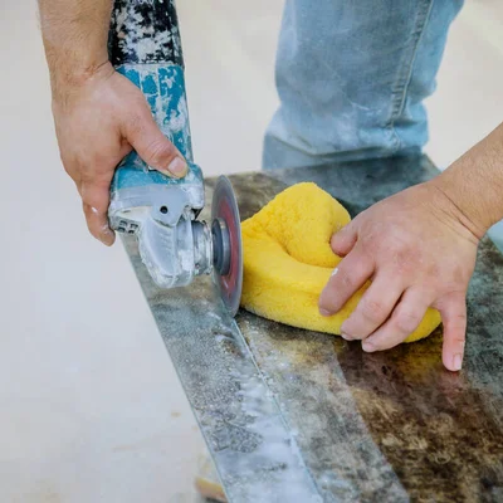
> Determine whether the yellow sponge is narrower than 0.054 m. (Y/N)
N.
